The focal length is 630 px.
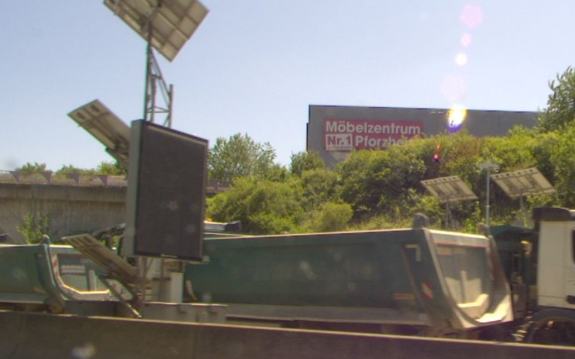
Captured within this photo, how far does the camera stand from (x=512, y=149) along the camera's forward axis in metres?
39.5

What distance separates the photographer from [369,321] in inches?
405

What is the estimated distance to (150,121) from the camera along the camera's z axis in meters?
10.7

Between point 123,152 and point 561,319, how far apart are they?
8519mm

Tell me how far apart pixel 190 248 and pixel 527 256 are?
6113 mm

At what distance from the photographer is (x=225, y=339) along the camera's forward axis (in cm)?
768

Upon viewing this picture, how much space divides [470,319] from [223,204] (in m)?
42.8

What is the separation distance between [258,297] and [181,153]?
3018 mm

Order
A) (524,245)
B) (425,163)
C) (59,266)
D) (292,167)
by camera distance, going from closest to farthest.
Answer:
(524,245) < (59,266) < (425,163) < (292,167)

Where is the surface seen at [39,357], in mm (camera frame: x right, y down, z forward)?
(-3638, 2578, 10023)

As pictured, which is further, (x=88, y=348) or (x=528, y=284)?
(x=528, y=284)

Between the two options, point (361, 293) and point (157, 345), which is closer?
point (157, 345)

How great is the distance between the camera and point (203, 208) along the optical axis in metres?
11.3

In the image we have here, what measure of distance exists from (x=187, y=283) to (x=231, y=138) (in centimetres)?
6190

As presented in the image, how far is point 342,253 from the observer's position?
1085 cm

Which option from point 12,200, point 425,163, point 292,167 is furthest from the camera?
point 292,167

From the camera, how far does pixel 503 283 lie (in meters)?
11.1

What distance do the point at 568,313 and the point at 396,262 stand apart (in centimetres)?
347

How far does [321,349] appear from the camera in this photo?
265 inches

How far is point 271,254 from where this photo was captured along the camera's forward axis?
1192 centimetres

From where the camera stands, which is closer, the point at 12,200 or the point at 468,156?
the point at 468,156

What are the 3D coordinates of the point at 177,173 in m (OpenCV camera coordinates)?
(-1.75, -0.07, 10.98)

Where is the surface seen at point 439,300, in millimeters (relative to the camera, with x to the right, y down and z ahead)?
(2324, 1779, 9455)
